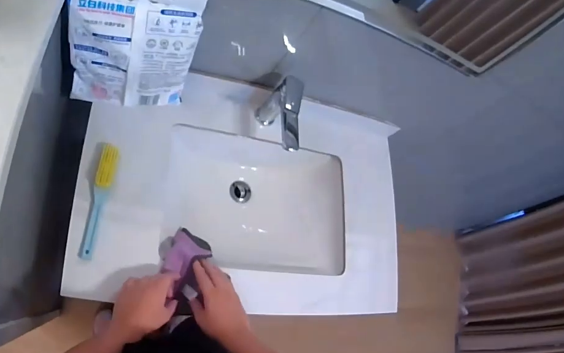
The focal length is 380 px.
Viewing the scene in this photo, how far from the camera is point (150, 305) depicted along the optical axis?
1.872ft

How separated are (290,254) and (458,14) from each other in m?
2.322

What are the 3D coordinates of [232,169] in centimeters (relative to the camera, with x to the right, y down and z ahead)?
(-12.5, -1.7, 95.6)

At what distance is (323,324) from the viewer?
64.54 inches

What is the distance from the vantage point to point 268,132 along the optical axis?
2.927 feet

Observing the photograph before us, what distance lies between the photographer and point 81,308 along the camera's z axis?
1.240 metres

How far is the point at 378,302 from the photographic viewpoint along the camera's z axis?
2.890ft

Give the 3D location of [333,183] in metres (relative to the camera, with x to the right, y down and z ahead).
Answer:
(0.132, 0.016, 0.969)

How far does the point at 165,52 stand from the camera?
0.630 meters

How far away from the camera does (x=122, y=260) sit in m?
0.646

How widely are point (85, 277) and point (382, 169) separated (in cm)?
78.5

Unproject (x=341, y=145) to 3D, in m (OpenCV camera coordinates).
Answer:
(0.158, -0.081, 0.993)

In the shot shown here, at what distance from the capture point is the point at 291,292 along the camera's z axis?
33.17 inches

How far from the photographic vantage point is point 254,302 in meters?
0.824
